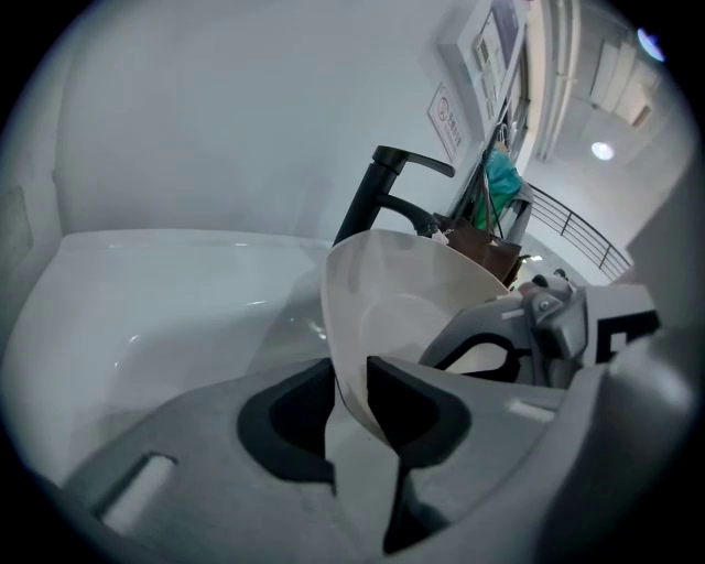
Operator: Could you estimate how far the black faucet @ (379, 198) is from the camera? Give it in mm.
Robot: It's roughly 194mm from the lens.
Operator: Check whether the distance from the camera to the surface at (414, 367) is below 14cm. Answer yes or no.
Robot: Yes
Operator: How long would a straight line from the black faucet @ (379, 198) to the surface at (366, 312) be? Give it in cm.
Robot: That's roughly 14.2cm.
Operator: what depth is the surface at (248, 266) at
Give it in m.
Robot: It's 0.162m away.
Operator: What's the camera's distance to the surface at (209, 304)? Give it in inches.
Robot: I'd say 4.4in.
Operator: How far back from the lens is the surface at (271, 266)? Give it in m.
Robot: Roughly 0.179m from the viewpoint.
